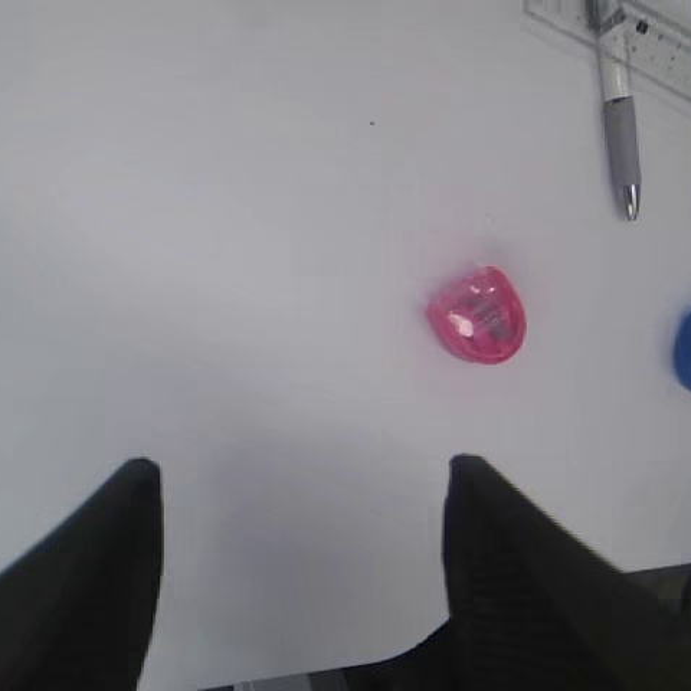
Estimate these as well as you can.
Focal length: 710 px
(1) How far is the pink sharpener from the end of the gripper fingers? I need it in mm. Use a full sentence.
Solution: The pink sharpener sits 211 millimeters from the gripper's fingertips.
